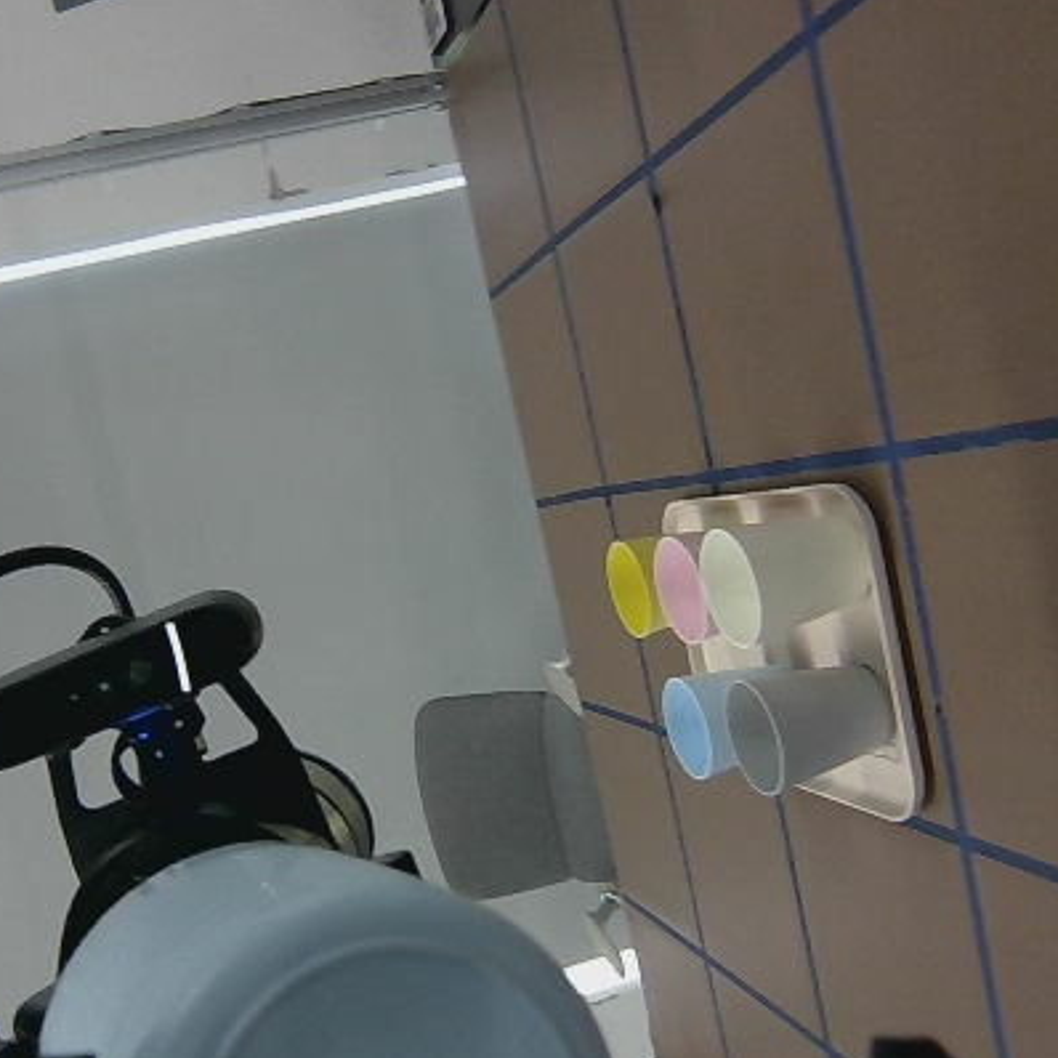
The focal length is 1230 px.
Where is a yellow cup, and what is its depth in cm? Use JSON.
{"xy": [631, 580], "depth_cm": 95.3}
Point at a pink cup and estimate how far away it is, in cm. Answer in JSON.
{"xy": [684, 602], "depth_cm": 85.8}
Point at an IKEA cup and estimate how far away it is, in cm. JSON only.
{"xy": [801, 721], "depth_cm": 76.0}
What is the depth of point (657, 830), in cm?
129.7
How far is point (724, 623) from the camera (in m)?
0.807
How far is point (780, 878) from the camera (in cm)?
102.1
